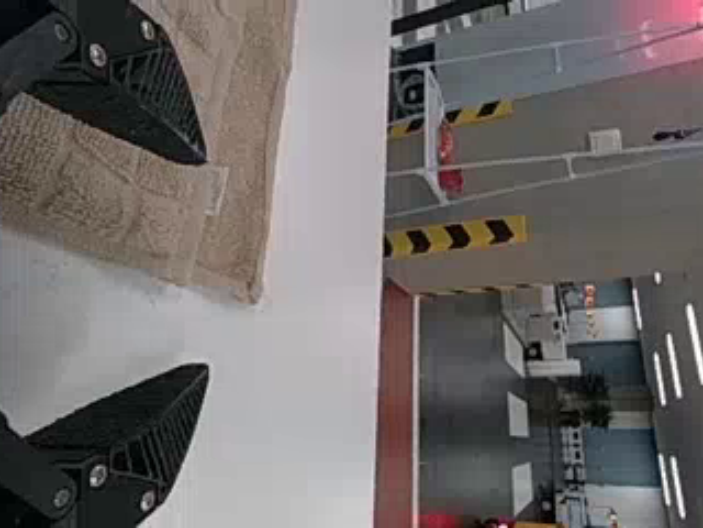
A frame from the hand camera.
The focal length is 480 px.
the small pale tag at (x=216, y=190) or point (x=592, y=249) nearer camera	The small pale tag at (x=216, y=190)
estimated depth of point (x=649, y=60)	2009 millimeters
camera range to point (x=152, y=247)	215 millimeters
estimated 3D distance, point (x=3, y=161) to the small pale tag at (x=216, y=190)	97 millimeters
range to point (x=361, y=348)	395 millimeters
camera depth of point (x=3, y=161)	167 millimeters
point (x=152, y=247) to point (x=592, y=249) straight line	2287 millimeters
